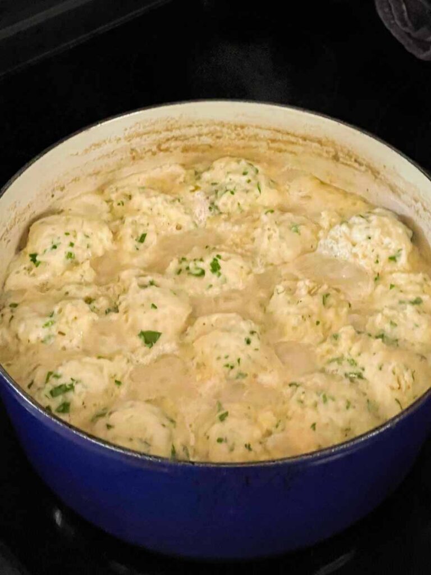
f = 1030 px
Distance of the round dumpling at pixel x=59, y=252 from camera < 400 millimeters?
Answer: nope
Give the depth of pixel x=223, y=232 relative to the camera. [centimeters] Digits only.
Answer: 60.4
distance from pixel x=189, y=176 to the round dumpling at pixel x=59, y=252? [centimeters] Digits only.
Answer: 10.8
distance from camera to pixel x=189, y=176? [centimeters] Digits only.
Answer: 63.4
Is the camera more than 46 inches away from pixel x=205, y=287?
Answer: nope
